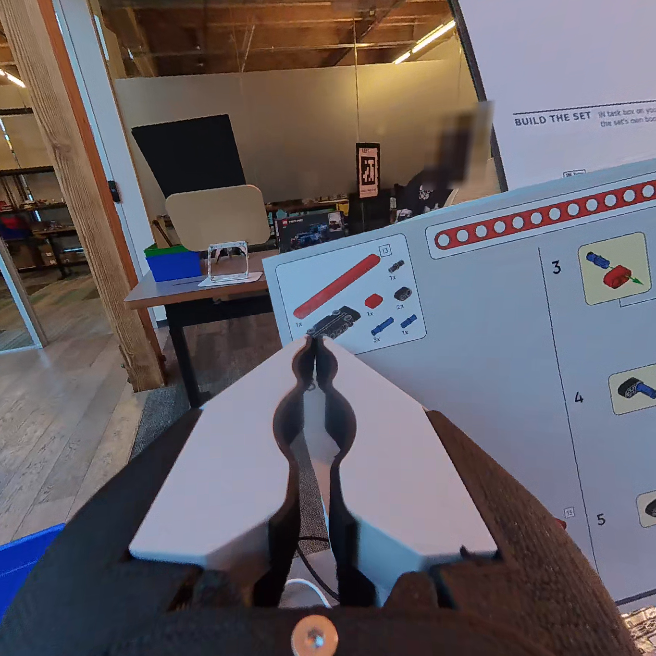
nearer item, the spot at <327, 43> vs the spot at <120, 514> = The spot at <120, 514>
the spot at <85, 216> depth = 1.98 metres
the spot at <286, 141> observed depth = 3.42 metres
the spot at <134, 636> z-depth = 0.04 metres
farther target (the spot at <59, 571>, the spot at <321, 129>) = The spot at <321, 129>
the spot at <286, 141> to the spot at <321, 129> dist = 0.31 metres
